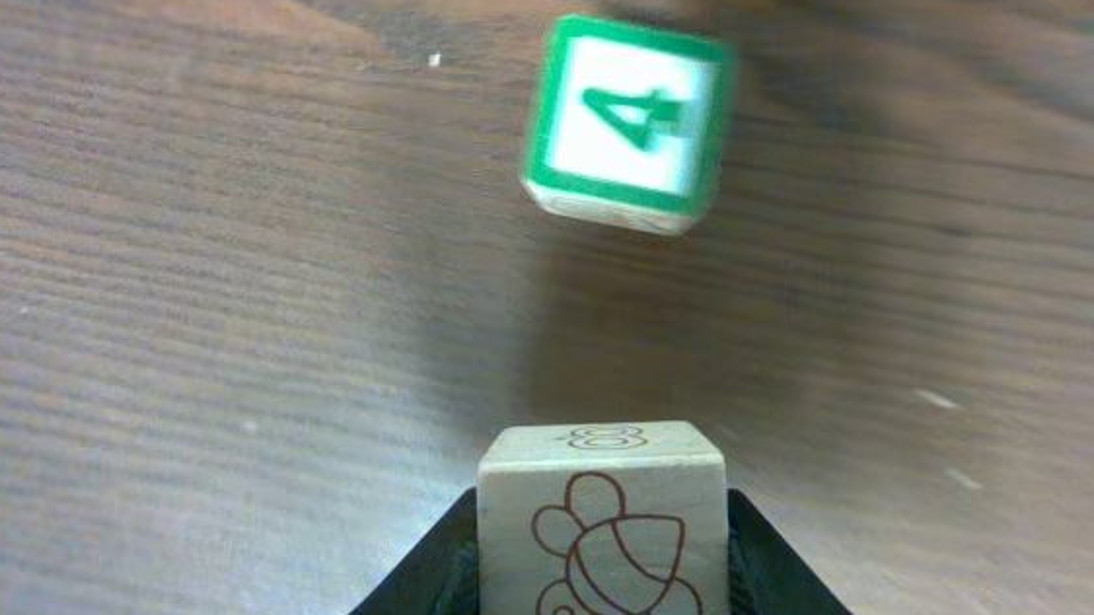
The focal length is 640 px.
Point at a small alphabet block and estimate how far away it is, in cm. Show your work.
Pixel: (600, 495)
Opposite edges: (479, 536), (727, 536)
Apparent size = 727 - 479 = 248 px
Real size ≈ 3.1 cm
Distance = focal length * real size / apparent size = 640 * 3.1 / 248 = 8.0 cm
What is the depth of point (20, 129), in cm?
13.6
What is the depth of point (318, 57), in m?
0.135
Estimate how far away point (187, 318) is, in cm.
13.5
